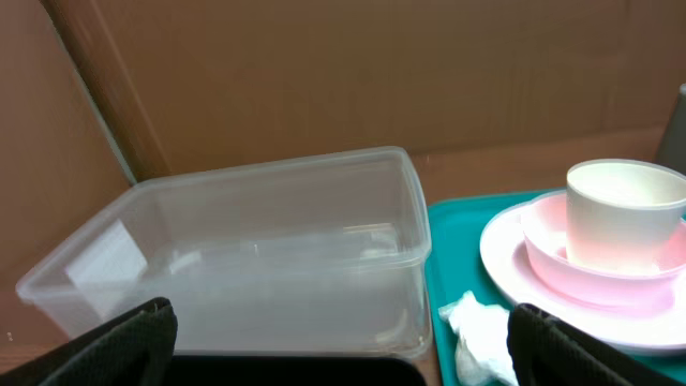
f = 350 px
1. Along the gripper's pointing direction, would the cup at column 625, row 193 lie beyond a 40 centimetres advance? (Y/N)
N
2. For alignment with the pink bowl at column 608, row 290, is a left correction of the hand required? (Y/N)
N
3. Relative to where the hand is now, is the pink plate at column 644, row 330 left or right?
right
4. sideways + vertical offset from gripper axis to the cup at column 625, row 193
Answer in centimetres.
right 21.3 centimetres / down 4.2 centimetres
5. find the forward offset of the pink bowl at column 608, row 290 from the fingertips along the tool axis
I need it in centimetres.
13.0 centimetres
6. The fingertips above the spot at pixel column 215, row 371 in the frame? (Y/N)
Y
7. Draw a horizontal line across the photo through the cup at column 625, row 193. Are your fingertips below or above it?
below
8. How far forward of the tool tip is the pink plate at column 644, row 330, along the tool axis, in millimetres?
106 millimetres
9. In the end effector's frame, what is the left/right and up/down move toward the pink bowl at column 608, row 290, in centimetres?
right 19.9 centimetres / down 10.6 centimetres
